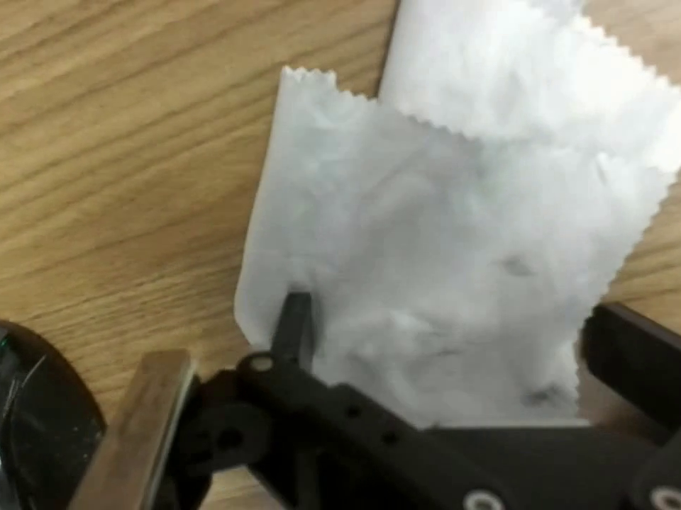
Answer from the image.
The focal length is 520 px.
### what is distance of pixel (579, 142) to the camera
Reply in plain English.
Approximately 13.6 centimetres.

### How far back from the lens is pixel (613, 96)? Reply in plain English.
Roughly 13.3 centimetres from the viewpoint.

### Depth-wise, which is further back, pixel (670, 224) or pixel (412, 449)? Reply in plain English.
It's pixel (670, 224).

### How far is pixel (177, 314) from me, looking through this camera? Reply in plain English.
About 17.3 centimetres.

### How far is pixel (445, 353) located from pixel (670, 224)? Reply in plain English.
7.3 centimetres

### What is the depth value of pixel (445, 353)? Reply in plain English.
15.4 centimetres.

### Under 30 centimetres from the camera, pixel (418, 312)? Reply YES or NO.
YES

